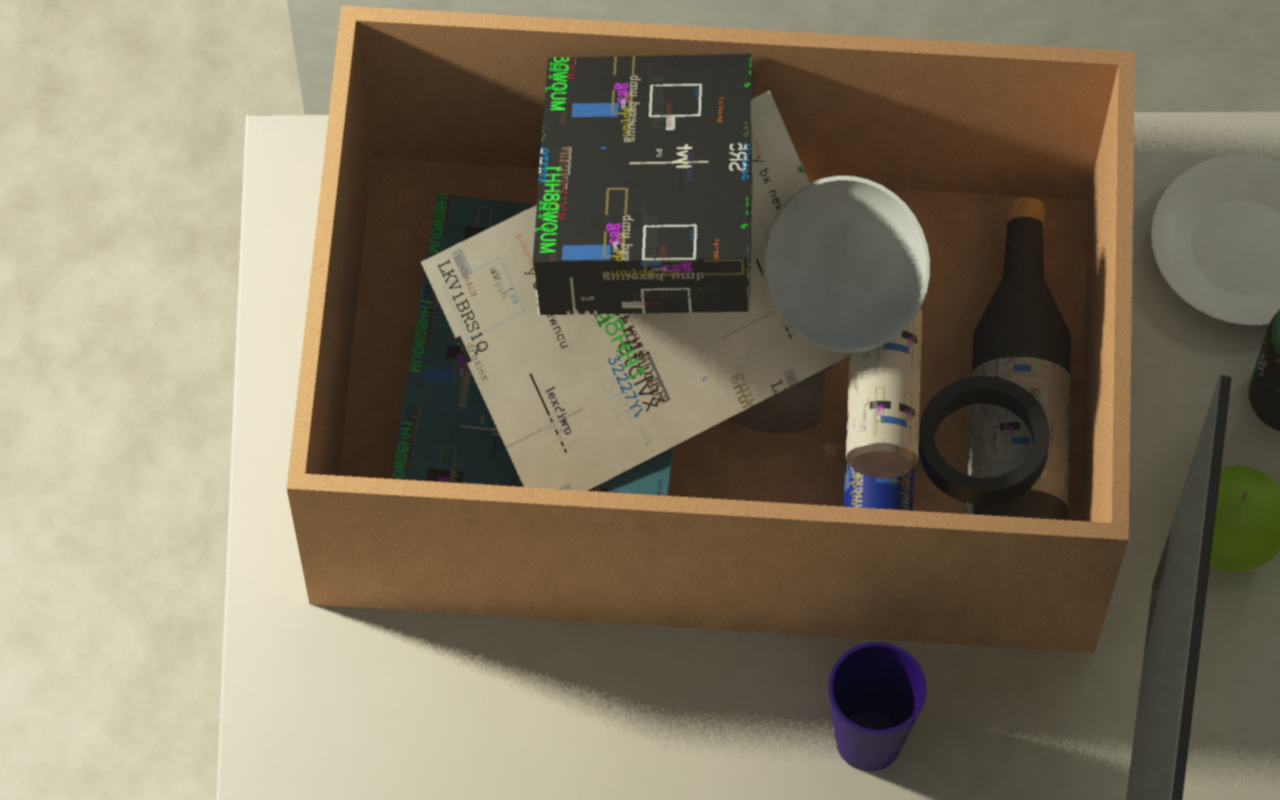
How far does the camera sit from pixel [1040, 579]? Answer: 2.82 m
How far does the camera sit from the can near [885, 406]? Answer: 2.86 m
How far does the camera sit from pixel [258, 199]? Answer: 3.11 m
How far does the camera sit from pixel [945, 172]? Answer: 3.08 m
